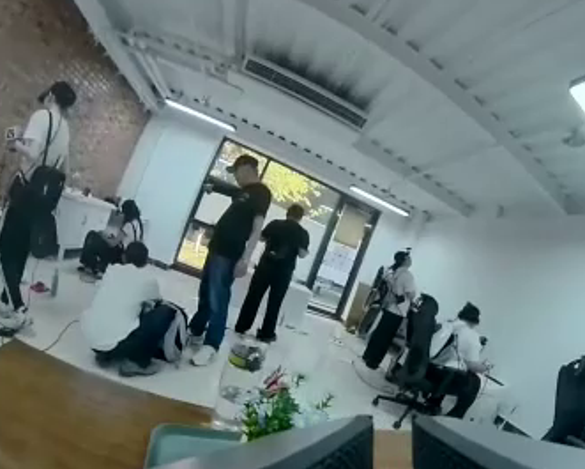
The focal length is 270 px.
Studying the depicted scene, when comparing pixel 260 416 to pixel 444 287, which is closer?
pixel 260 416

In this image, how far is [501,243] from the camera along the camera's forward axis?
297.4 cm

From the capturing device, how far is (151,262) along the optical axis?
5.12 meters

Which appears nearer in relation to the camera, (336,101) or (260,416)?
(260,416)

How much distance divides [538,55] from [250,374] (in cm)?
233.8

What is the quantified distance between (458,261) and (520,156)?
2.20m

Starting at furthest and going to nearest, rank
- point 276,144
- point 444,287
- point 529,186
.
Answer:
point 276,144, point 444,287, point 529,186

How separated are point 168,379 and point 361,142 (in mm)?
3543

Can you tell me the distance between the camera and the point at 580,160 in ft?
5.09

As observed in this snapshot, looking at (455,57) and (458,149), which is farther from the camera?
(458,149)

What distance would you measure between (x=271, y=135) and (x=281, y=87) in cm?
252.2

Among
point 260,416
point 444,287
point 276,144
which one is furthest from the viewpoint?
point 276,144

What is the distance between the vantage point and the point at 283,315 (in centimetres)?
422.8

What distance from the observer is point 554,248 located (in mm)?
2119

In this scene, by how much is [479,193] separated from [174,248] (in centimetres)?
536.8

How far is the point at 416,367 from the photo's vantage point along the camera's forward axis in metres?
1.87

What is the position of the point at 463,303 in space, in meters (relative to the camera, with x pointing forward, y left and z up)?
(3.213, -2.439, -0.968)

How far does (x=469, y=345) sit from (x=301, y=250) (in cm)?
209.5

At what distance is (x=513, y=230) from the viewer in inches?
112.19

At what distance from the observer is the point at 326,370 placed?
2.68m

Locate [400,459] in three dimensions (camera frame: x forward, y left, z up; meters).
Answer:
(0.410, -0.191, -0.477)

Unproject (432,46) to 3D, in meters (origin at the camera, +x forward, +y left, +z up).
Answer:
(1.757, -0.945, 1.546)

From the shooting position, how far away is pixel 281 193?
18.601 ft
